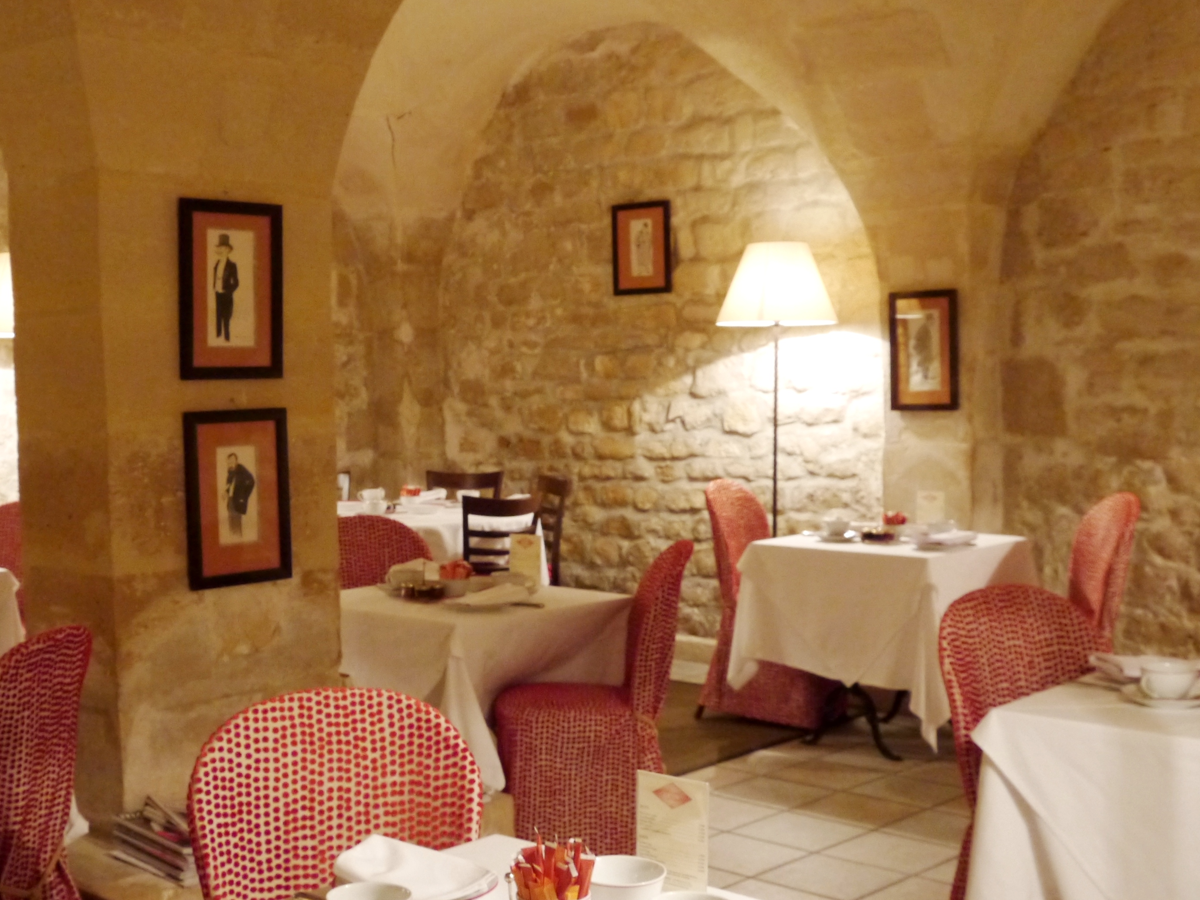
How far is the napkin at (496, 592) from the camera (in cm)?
498.8
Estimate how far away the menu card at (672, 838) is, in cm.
209.0
